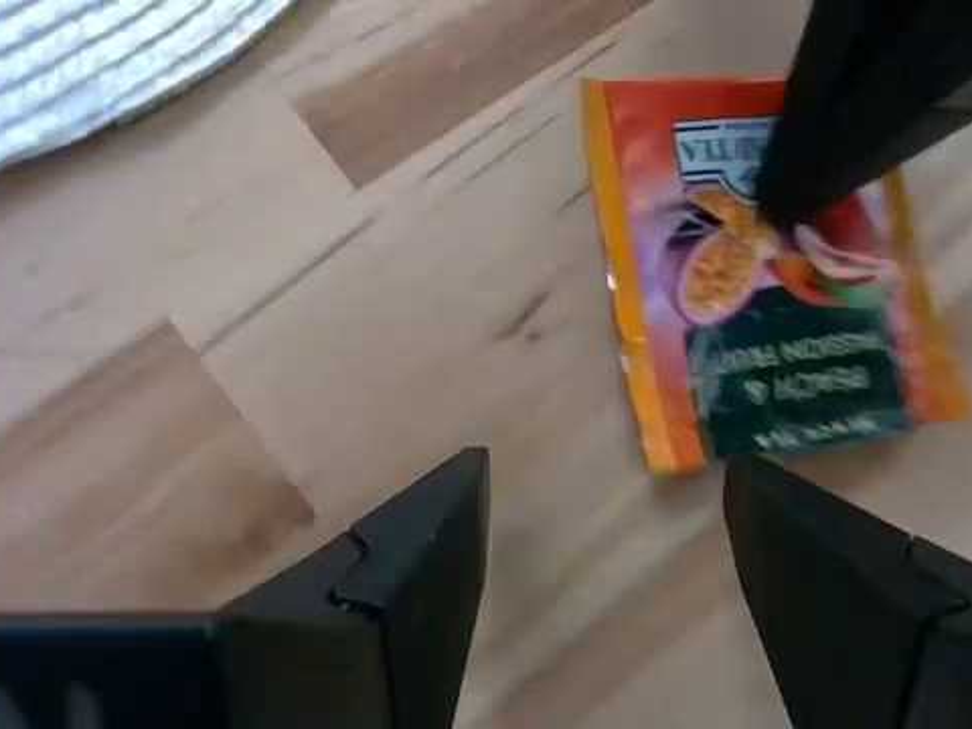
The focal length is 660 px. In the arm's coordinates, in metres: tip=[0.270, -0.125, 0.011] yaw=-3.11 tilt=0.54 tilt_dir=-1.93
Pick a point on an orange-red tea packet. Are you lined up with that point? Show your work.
Orange-red tea packet: pixel (788, 357)
Where the gripper would land: (605, 483)
Offset right in the picture ≈ 0.036 m
Offset up in the picture ≈ 0.024 m
Picture right, in the arm's axes = (cos(yaw), sin(yaw)) = (cos(-3.11), sin(-3.11)) = (-1.000, -0.032)
Picture up, in the arm's axes = (-sin(yaw), cos(yaw)) = (0.032, -1.000)
Move = offset right * picture right + offset up * picture up = 0.036 * (-1.000, -0.032) + 0.024 * (0.032, -1.000) = (-0.035, -0.025) m
Goal = tip + move = (0.270, -0.125) + (-0.035, -0.025) = (0.235, -0.150) m
Distance to move = sqrt((-0.035)^2 + (-0.025)^2) = 0.043 m
Lined up (within 0.02 m)? 0.043 >= 0.02, so no
